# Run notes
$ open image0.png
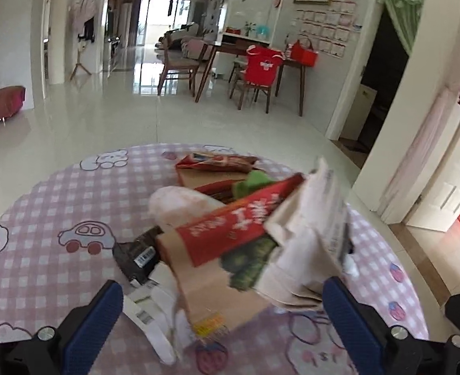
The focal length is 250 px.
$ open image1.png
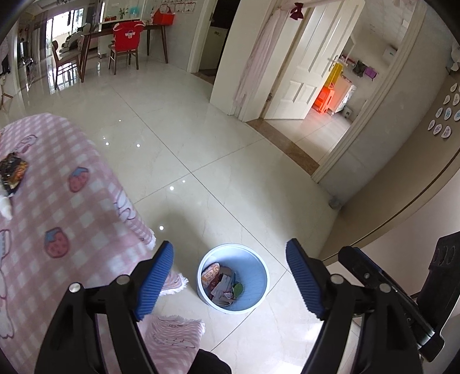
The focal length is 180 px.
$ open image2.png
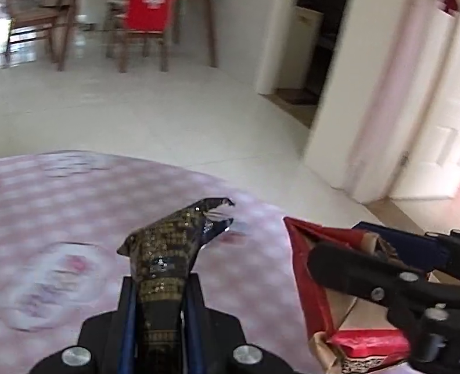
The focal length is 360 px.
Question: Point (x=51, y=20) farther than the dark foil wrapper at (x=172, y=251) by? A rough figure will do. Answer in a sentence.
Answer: Along the optical axis, point (x=51, y=20) is offset behind the dark foil wrapper at (x=172, y=251) by 224 cm.

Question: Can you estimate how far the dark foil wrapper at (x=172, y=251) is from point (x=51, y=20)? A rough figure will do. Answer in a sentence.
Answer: Between point (x=51, y=20) and the dark foil wrapper at (x=172, y=251), the distance is 293 cm.

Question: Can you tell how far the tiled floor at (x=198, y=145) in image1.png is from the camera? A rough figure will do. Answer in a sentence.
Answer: In camera coordinates, the tiled floor at (x=198, y=145) in image1.png has a depth of 130 cm.

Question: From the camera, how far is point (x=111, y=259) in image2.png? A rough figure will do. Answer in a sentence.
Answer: From the lens, point (x=111, y=259) in image2.png is about 27 cm away.

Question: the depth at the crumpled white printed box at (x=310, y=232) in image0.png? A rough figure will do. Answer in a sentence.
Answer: From the look of it, the crumpled white printed box at (x=310, y=232) in image0.png is 19 cm from the camera.

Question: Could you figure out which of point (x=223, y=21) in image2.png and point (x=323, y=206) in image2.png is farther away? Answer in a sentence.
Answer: Ranking point (x=223, y=21) in image2.png and point (x=323, y=206) in image2.png by depth, the farther comes out as point (x=223, y=21) in image2.png.

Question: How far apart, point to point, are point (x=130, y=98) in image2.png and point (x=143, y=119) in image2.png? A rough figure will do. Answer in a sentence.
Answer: The segment joining point (x=130, y=98) in image2.png and point (x=143, y=119) in image2.png has a length of 32 cm.

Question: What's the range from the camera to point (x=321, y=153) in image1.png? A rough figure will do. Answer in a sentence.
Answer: Point (x=321, y=153) in image1.png is at a depth of 181 cm.

